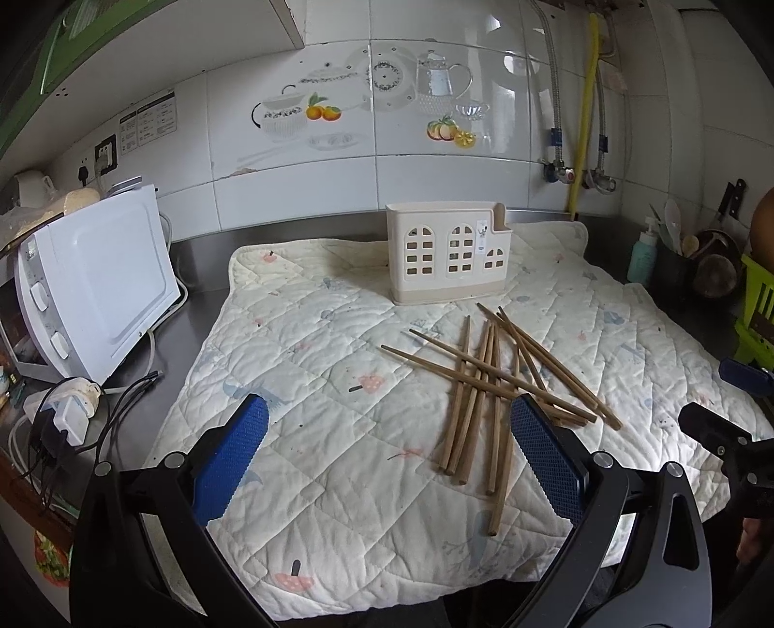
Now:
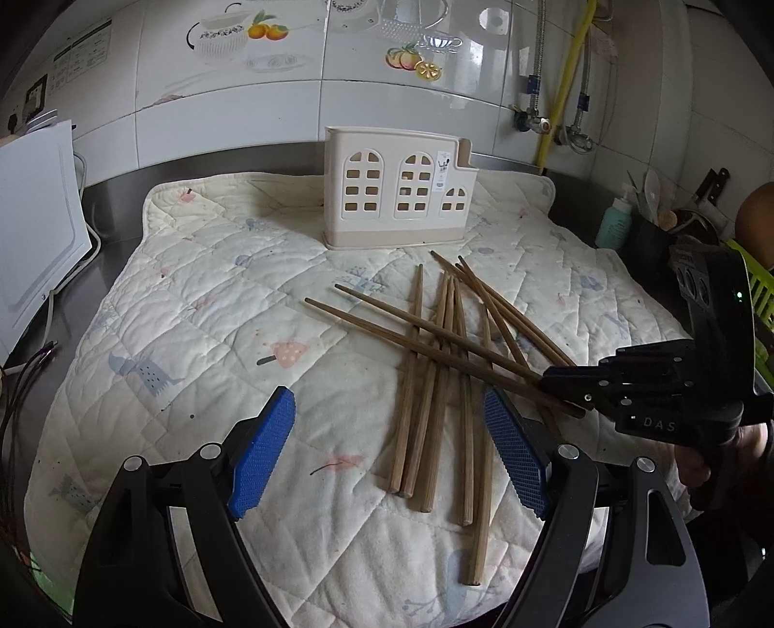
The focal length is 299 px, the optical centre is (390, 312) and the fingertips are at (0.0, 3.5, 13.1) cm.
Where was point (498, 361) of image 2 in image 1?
[523, 386]
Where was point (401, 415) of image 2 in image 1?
[450, 423]
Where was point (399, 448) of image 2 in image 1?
[448, 443]
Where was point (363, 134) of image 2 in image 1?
[416, 213]
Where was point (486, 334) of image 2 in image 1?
[516, 367]
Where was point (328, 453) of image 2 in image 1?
[400, 447]
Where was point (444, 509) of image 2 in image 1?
[475, 483]
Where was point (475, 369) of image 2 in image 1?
[505, 392]
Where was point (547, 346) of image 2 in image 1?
[564, 374]
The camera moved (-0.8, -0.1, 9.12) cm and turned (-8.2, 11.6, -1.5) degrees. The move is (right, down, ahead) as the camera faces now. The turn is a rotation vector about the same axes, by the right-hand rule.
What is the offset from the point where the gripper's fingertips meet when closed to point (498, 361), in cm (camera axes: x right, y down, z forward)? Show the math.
In image 1: (523, 386)
Lens distortion: too large to triangulate
Estimated depth ≈ 20.8 cm
Right of the camera ≈ 8.0 cm
Down from the camera ≈ 3.6 cm
Offset = (right, down, depth) - fingertips = (8.0, 3.6, 20.8) - (0.0, 3.5, 13.1) = (8.0, 0.1, 7.7) cm
Would closing now pinch that exact spot? no
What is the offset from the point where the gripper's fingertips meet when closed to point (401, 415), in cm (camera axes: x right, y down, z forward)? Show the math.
In image 1: (450, 423)
Lens distortion: too large to triangulate
Estimated depth ≈ 17.4 cm
Right of the camera ≈ 0.7 cm
Down from the camera ≈ 6.2 cm
Offset = (right, down, depth) - fingertips = (0.7, 6.2, 17.4) - (0.0, 3.5, 13.1) = (0.7, 2.7, 4.3) cm
Would closing now pinch that exact spot? no
